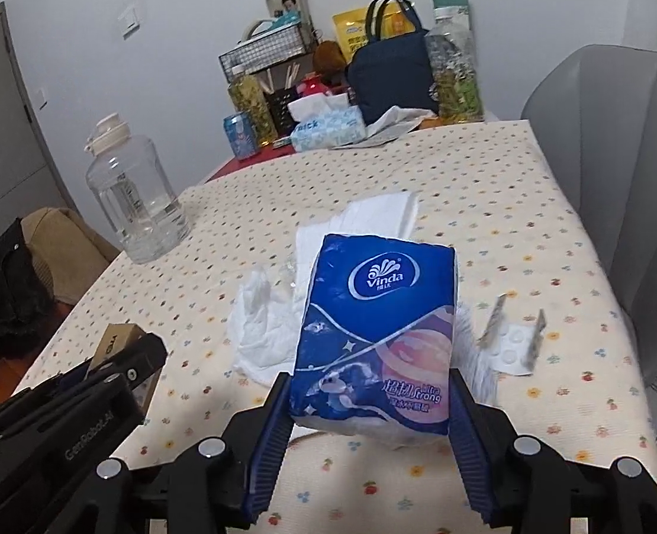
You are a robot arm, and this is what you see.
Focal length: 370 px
How much is the distance from the blister pill sheet at column 515, row 345 to the blue Vinda tissue pack at column 376, row 340 (mm)?
Around 144 millimetres.
How much is the distance from point column 226, row 521 to point column 97, row 430 (mm)?
Around 57 millimetres.
How much is the distance from point column 435, row 486 to point column 569, row 409 (mm)?
Around 87 millimetres.
How much is the distance from point column 499, row 208 to point column 258, row 54 (mm)?
Around 842 millimetres.
Quick one: the blue Vinda tissue pack at column 376, row 340 nearer the lens than the blister pill sheet at column 515, row 345?
Yes.
Tell me the distance from the camera to point column 274, row 398. [mm]
Around 100 millimetres.
Which one is closer up, point column 258, row 54 or point column 97, row 430?
Point column 97, row 430.
which is nearer, point column 435, row 486 or point column 499, row 208
Point column 435, row 486.
